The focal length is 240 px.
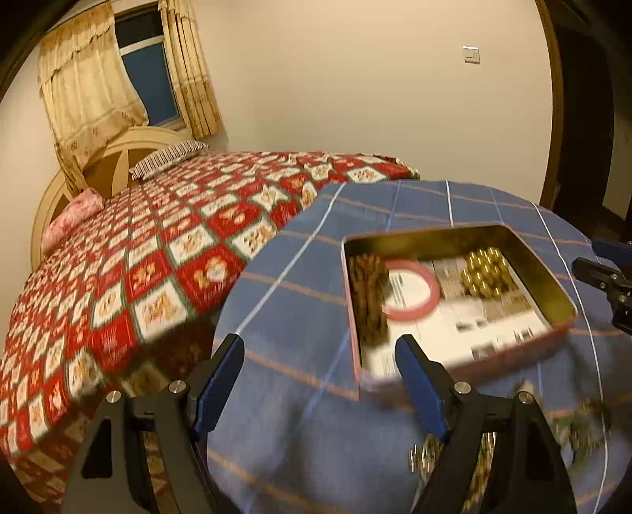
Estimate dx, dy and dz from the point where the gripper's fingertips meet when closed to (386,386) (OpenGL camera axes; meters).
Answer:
(0.041, -0.034, -0.001)

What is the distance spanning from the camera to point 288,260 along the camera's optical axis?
29.3 cm

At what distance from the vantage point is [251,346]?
0.202 meters

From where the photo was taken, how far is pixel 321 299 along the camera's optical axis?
0.242m

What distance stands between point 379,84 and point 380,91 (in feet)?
0.156

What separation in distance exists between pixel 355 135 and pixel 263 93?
109.9 cm

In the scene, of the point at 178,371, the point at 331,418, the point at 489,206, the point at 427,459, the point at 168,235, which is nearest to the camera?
the point at 427,459

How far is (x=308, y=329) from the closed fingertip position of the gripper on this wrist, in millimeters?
85

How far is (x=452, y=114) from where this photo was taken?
97.4 cm

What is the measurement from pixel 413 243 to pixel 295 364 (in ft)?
0.562

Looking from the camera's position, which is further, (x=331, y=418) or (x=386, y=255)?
(x=386, y=255)

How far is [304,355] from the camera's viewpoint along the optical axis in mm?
192

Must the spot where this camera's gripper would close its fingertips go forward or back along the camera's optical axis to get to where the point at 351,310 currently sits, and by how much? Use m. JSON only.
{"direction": "forward", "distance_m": 0.037}

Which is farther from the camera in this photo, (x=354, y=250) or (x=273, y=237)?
(x=273, y=237)

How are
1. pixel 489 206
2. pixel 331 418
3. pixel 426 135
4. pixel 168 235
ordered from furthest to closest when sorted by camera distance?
pixel 426 135, pixel 168 235, pixel 489 206, pixel 331 418

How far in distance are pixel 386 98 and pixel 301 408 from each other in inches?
63.88

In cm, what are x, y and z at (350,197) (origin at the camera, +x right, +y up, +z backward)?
(5.1, 12.0, -37.4)

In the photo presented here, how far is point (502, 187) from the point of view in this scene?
3.318 feet

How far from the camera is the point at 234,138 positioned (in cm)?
205.1

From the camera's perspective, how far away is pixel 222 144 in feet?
6.570

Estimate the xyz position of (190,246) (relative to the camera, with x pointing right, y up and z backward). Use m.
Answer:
(-0.216, 0.043, -0.368)

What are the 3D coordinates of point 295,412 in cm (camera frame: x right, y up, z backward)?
(-1.6, -9.9, -15.2)

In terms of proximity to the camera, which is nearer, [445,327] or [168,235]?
[445,327]

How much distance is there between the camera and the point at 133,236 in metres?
0.507

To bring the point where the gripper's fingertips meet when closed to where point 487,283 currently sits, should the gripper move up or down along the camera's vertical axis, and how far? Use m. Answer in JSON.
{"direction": "up", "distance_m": 0.024}

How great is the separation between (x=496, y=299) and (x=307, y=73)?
6.479 feet

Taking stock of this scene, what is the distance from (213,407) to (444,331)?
0.190m
